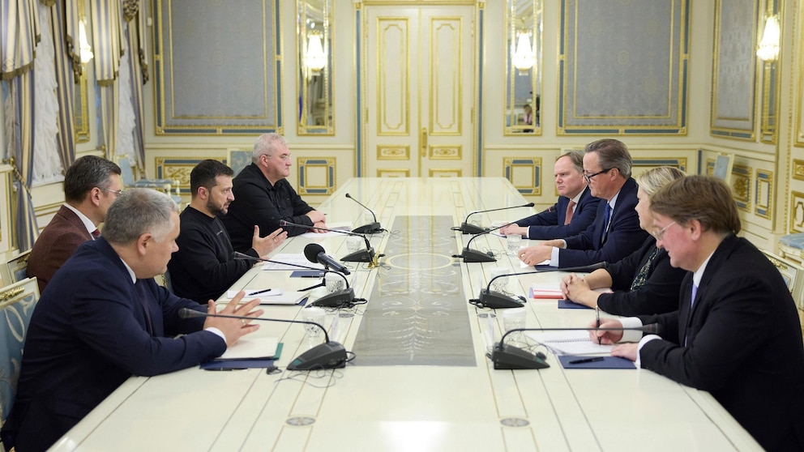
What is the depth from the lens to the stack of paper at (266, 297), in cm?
313.5
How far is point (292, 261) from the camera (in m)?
3.875
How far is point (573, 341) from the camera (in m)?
2.512
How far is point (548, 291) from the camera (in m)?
3.154
